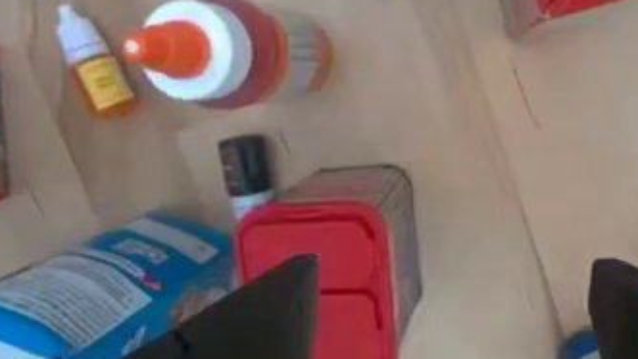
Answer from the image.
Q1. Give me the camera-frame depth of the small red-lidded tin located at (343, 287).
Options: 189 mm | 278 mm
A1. 189 mm

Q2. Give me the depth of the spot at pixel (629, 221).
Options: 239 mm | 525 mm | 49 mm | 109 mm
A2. 239 mm

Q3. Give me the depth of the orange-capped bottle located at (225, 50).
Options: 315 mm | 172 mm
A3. 172 mm

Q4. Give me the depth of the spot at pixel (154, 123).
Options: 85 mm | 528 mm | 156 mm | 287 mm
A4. 287 mm

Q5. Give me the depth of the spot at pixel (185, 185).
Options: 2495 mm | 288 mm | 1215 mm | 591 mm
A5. 288 mm

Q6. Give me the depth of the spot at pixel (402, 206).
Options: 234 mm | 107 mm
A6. 234 mm

